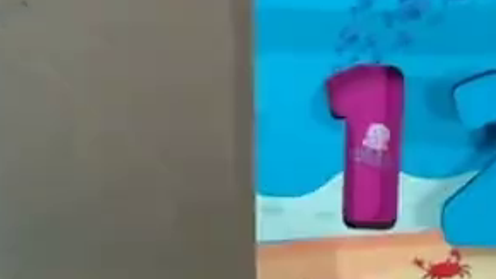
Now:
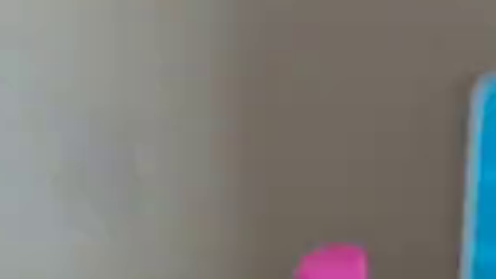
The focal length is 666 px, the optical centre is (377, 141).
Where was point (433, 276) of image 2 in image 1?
[202, 39]
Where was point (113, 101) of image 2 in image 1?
out of view
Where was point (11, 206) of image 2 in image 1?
out of view
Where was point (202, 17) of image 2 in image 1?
out of view
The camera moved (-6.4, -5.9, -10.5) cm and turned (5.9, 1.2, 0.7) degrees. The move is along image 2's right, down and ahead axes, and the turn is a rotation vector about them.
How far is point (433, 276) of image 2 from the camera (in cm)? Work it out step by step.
Same point in image 1: (202, 39)
Lens distortion: small
Without the rotation = (202, 39) rotated by (-5.9, -1.2, -0.7) degrees = (188, 110)
Shift in x = 188 - 433 = -245 px
Pixels from centre = 188 - 377 = -189 px
Depth = (focal length * move right - pixels from centre * move ahead) / shift = (666 * (-6.4) - (-189) * (-10.5)) / (-245) = (-4262.4 - 1984.5) / (-245) = -6246.9 / (-245) = 25.5 cm
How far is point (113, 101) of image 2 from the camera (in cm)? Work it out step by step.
Same point in image 1: out of view, so can't triangulate
Estimated depth ≈ 24.4 cm
